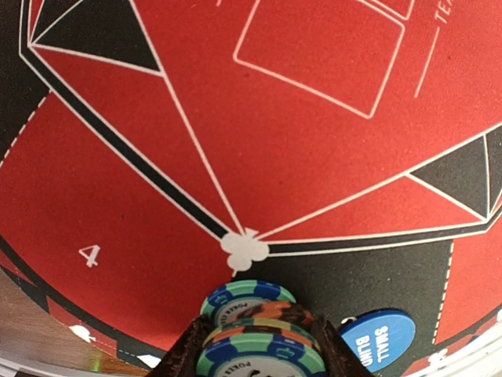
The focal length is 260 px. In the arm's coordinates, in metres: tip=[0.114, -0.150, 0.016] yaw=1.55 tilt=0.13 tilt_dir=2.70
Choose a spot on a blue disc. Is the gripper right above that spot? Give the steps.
Blue disc: pixel (380, 335)
Where the gripper would land: (260, 318)
Gap right in the picture ≈ 0.057 m
Gap up in the picture ≈ -0.018 m
Picture right, in the arm's axes = (cos(yaw), sin(yaw)) = (cos(1.55), sin(1.55)) = (0.021, 1.000)
Picture up, in the arm's axes = (-sin(yaw), cos(yaw)) = (-1.000, 0.021)
Move = gap right · picture right + gap up · picture up = 0.057 · (0.021, 1.000) + (-0.018) · (-1.000, 0.021) = (0.019, 0.057) m
Target = tip + move = (0.114, -0.150) + (0.019, 0.057) = (0.133, -0.093) m
Distance to move = √(0.019² + 0.057²) = 0.060 m
Lined up (within 0.02 m)? 0.060 ≥ 0.02, so no
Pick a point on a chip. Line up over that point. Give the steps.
Chip: pixel (238, 296)
Where the gripper would land: (260, 318)
Gap right in the picture ≈ -0.008 m
Gap up in the picture ≈ 0.016 m
Picture right, in the arm's axes = (cos(yaw), sin(yaw)) = (cos(1.55), sin(1.55)) = (0.021, 1.000)
Picture up, in the arm's axes = (-sin(yaw), cos(yaw)) = (-1.000, 0.021)
Move = gap right · picture right + gap up · picture up = -0.008 · (0.021, 1.000) + 0.016 · (-1.000, 0.021) = (-0.016, -0.008) m
Target = tip + move = (0.114, -0.150) + (-0.016, -0.008) = (0.098, -0.158) m
Distance to move = √((-0.016)² + (-0.008)²) = 0.018 m
Lined up before the move (within 0.02 m)? 0.018 < 0.02, so yes
